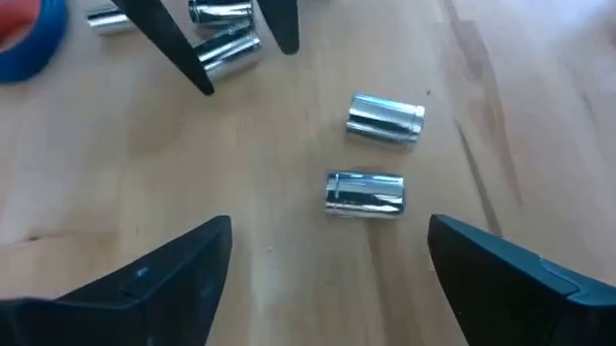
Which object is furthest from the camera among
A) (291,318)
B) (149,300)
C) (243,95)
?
(243,95)

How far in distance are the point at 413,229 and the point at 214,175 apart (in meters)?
0.08

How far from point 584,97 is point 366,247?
114mm

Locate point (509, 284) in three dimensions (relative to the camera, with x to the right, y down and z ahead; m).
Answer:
(0.043, 0.024, 0.070)

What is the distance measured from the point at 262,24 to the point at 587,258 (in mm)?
160

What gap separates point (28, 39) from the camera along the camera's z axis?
0.457ft

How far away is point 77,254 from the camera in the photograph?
12.0 centimetres

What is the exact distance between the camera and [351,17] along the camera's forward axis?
155mm

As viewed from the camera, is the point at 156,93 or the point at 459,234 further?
the point at 156,93

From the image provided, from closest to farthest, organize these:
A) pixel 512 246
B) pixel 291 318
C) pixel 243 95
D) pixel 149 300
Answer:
1. pixel 149 300
2. pixel 512 246
3. pixel 291 318
4. pixel 243 95

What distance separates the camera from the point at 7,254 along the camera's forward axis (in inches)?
4.72

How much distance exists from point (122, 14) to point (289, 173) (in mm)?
104

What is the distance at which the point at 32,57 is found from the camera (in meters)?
0.14

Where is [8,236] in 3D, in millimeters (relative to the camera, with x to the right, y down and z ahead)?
(-108, 23, 122)

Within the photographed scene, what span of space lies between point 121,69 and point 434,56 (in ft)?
0.45

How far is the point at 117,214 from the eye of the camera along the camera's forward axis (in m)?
0.12

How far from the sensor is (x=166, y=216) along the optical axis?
4.89 inches

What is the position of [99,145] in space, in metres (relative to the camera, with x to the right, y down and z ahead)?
(-0.083, -0.011, 0.134)

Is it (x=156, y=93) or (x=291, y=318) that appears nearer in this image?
(x=291, y=318)

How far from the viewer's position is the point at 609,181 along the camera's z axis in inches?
5.00

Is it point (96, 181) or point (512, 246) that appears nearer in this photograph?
point (512, 246)

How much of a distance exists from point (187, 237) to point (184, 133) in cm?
6.1

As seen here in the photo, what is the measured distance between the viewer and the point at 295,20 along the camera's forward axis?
0.12 meters
